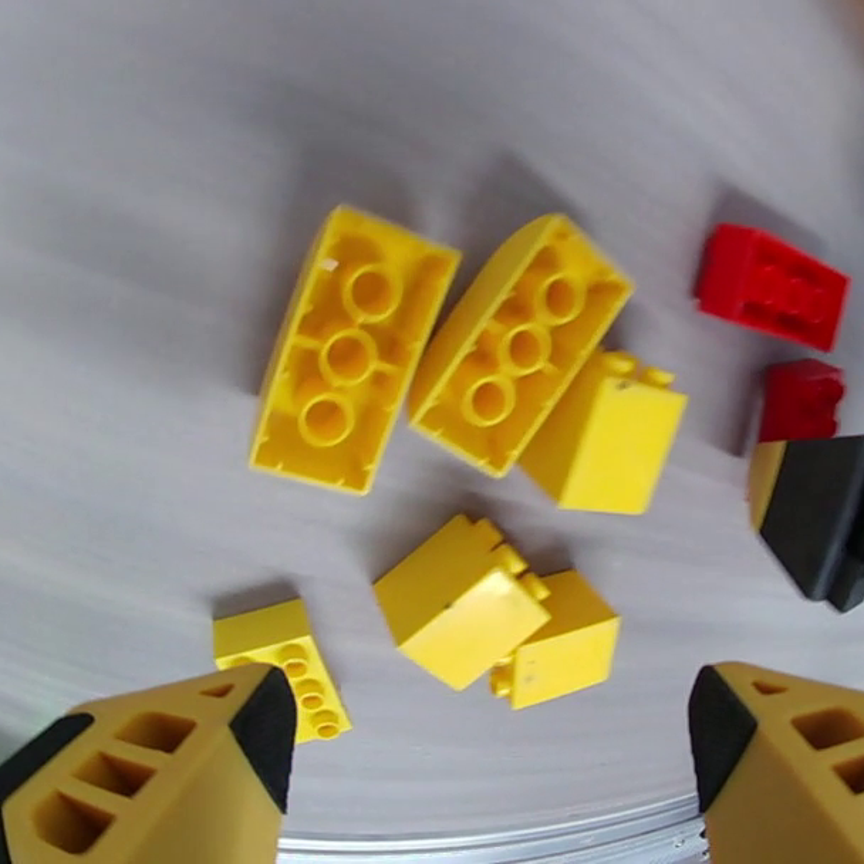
**Question:** The arm must reach the yellow lego at [547, 294], starting from the larger red lego at [760, 283]; which direction across the image is that, right or left?
**Answer:** Left

**Question:** Is the yellow lego at [547, 294]'s pixel column index in the image lower than the larger red lego at [760, 283]'s?
**Answer:** Yes

